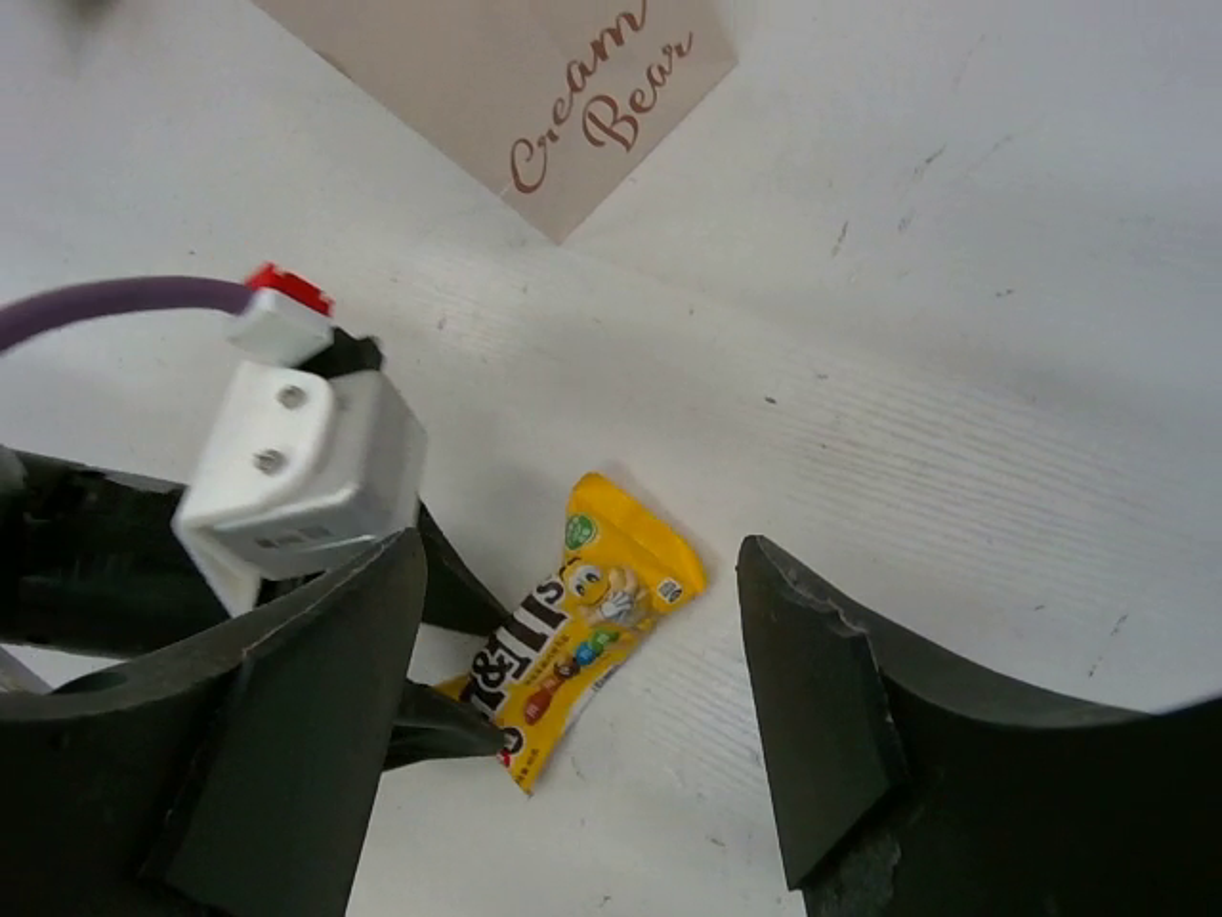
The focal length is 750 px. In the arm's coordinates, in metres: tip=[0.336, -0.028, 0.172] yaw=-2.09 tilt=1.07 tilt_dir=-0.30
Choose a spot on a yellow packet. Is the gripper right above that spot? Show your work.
Yellow packet: pixel (631, 572)
Going straight down, the gripper lands at: (746, 564)
Offset right in the image ≈ -0.041 m
Offset up in the image ≈ -0.003 m
Image right, in the arm's axes = (cos(yaw), sin(yaw)) = (cos(-2.09), sin(-2.09)) = (-0.496, -0.868)
Image up, in the arm's axes = (-sin(yaw), cos(yaw)) = (0.868, -0.496)
Move = offset right × image right + offset up × image up = -0.041 × (-0.496, -0.868) + (-0.003) × (0.868, -0.496) = (0.018, 0.037) m
New position = tip + move = (0.336, -0.028) + (0.018, 0.037) = (0.354, 0.009) m
Distance to move = √(0.018² + 0.037²) = 0.041 m
Lined up (within 0.02 m)? 0.041 ≥ 0.02, so no
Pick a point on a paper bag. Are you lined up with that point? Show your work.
Paper bag: pixel (545, 96)
Going straight down, the gripper lands at: (746, 564)
Offset right in the image ≈ -0.058 m
Offset up in the image ≈ 0.172 m
Image right, in the arm's axes = (cos(yaw), sin(yaw)) = (cos(-2.09), sin(-2.09)) = (-0.496, -0.868)
Image up, in the arm's axes = (-sin(yaw), cos(yaw)) = (0.868, -0.496)
Move = offset right × image right + offset up × image up = -0.058 × (-0.496, -0.868) + 0.172 × (0.868, -0.496) = (0.178, -0.035) m
New position = tip + move = (0.336, -0.028) + (0.178, -0.035) = (0.514, -0.063) m
Distance to move = √(0.178² + (-0.035)²) = 0.181 m
Lined up (within 0.02 m)? 0.181 ≥ 0.02, so no
